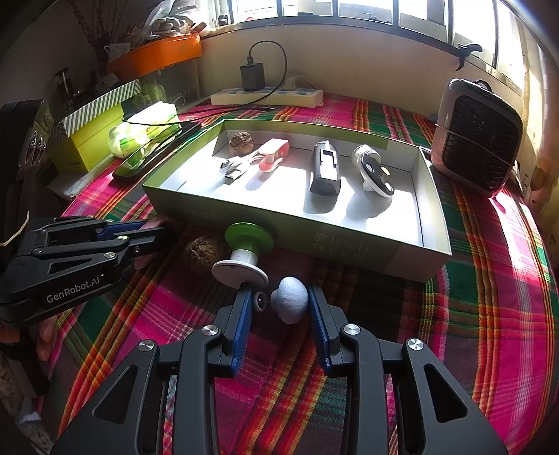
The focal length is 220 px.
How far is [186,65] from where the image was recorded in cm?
41.3

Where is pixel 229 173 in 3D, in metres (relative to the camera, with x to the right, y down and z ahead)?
(-0.051, -0.064, 0.214)

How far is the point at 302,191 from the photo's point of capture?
0.631 feet

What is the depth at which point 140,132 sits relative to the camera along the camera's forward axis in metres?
0.29

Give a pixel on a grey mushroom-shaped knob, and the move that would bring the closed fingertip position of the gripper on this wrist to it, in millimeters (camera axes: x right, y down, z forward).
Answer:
(292,301), offset (6, -3, -25)

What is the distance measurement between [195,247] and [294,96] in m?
0.37

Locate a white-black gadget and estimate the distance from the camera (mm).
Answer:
(376,172), 172 mm

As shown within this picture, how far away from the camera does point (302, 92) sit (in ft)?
1.20

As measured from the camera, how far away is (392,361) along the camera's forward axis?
2.45 inches

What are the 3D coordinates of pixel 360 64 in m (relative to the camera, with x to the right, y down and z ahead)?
(0.193, -0.396, 0.358)

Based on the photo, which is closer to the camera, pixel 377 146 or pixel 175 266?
pixel 175 266

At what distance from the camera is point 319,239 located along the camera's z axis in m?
0.13

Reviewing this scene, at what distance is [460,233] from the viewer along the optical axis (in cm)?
15.1

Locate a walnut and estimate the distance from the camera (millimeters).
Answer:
(201, 252), 130 millimeters

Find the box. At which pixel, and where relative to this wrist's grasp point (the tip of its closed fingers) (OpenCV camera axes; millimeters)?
(349, 249), offset (43, -28, -2)

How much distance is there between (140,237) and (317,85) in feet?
1.72

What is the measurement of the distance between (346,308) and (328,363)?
62 millimetres

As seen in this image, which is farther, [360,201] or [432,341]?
[360,201]

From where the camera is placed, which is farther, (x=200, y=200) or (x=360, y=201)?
(x=360, y=201)

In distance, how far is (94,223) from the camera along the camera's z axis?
123mm

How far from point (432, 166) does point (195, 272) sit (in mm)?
301

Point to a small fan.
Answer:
(479, 144)

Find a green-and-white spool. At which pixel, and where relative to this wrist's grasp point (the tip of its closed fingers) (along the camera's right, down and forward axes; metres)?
(248, 249), offset (-0.018, -0.028, -0.002)
